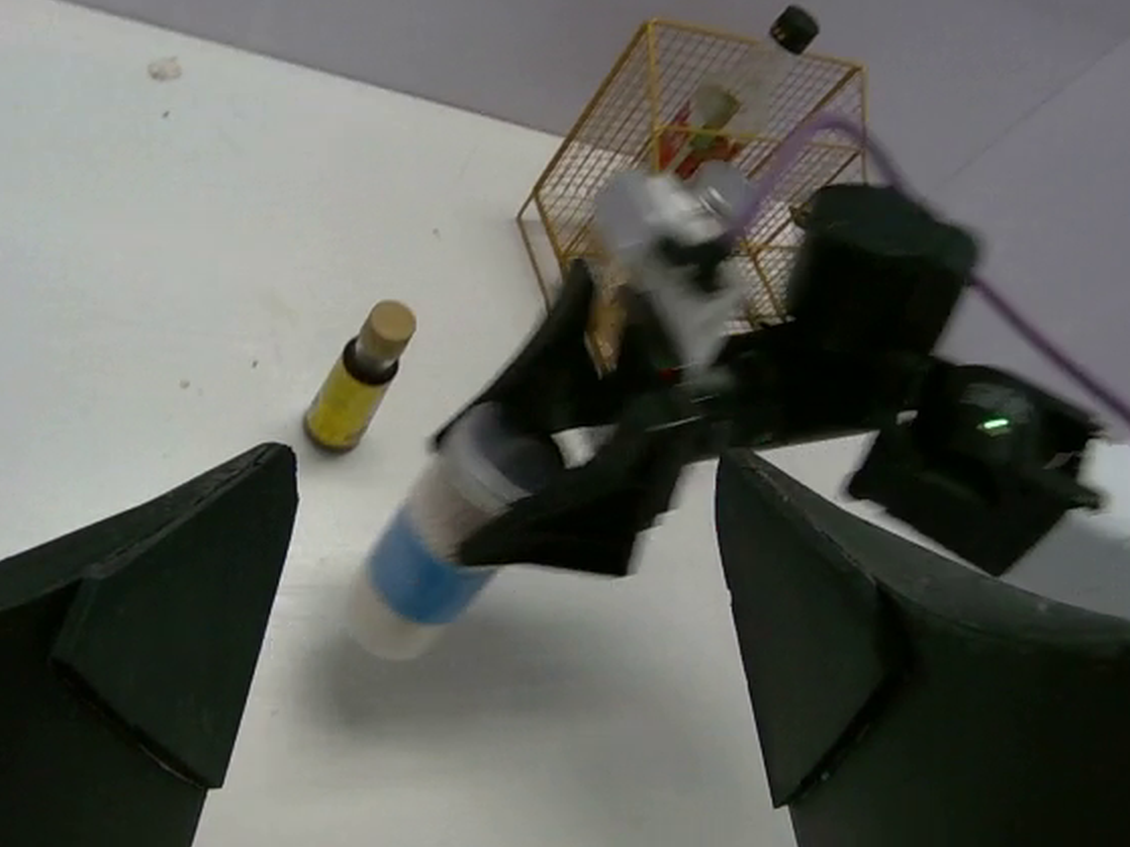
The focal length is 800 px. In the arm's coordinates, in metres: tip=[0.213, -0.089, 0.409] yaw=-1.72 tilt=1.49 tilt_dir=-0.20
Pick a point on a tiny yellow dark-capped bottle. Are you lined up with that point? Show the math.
Tiny yellow dark-capped bottle: pixel (358, 379)
Going straight down, the gripper lands at: (203, 751)
Error right in the picture ≈ 0.033 m
Error up in the picture ≈ 0.199 m
Picture right, in the arm's axes = (cos(yaw), sin(yaw)) = (cos(-1.72), sin(-1.72)) = (-0.149, -0.989)
Picture up, in the arm's axes = (-sin(yaw), cos(yaw)) = (0.989, -0.149)
Move = error right * picture right + error up * picture up = 0.033 * (-0.149, -0.989) + 0.199 * (0.989, -0.149) = (0.192, -0.062) m
Goal = tip + move = (0.213, -0.089) + (0.192, -0.062) = (0.405, -0.151) m
Distance to move = sqrt(0.192^2 + (-0.062)^2) = 0.202 m
Lined up (within 0.02 m)? 0.202 >= 0.02, so no
